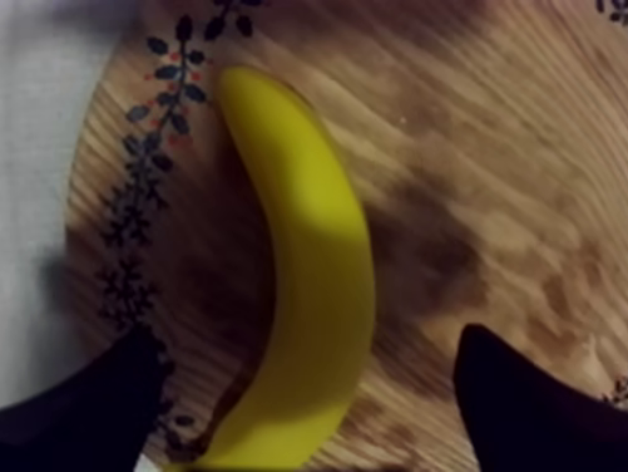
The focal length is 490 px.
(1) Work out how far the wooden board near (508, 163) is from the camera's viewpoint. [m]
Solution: 0.179 meters
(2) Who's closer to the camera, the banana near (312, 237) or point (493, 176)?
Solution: the banana near (312, 237)
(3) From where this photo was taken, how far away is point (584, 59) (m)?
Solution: 0.174 meters
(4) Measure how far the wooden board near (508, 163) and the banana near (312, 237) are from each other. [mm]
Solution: 92 millimeters
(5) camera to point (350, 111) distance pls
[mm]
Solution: 163 millimeters
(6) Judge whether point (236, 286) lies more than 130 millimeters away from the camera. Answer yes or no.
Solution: yes
